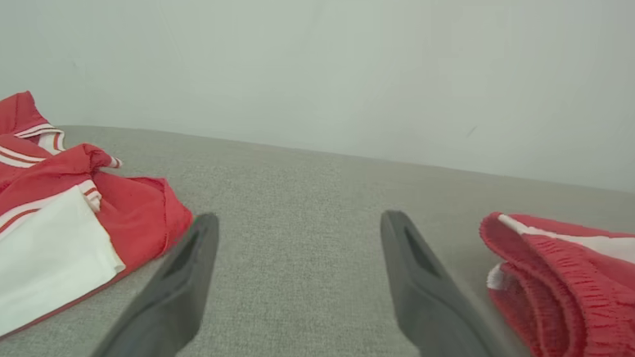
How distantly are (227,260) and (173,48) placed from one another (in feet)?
1.32

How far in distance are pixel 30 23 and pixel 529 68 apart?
2.291ft

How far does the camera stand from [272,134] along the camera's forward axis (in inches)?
23.97

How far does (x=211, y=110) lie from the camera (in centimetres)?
58.9

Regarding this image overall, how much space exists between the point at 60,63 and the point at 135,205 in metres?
0.40

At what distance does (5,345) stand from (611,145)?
795 millimetres

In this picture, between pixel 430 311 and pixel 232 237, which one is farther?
pixel 232 237

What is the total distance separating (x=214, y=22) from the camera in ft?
1.77

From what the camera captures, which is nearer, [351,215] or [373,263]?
[373,263]

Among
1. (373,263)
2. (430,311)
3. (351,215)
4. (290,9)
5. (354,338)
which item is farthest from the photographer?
(290,9)

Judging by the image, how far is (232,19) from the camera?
53.9 centimetres

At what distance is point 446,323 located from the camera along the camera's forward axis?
72mm

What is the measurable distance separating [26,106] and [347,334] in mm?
395

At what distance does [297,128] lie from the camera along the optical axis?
1.998 ft

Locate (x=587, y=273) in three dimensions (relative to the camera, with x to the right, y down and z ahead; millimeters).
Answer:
(144, 50, 210)

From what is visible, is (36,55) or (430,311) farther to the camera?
(36,55)

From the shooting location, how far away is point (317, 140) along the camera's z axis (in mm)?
618

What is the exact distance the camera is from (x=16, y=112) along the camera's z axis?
380 millimetres

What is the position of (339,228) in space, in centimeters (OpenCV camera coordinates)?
(1.7, 3.9, 30.2)

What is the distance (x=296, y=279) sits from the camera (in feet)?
0.81

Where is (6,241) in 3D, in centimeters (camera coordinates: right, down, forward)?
(-16.8, 3.4, 19.9)

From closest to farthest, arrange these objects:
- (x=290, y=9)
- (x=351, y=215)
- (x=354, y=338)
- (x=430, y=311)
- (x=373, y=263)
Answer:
(x=430, y=311), (x=354, y=338), (x=373, y=263), (x=351, y=215), (x=290, y=9)

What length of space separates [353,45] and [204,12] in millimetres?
205
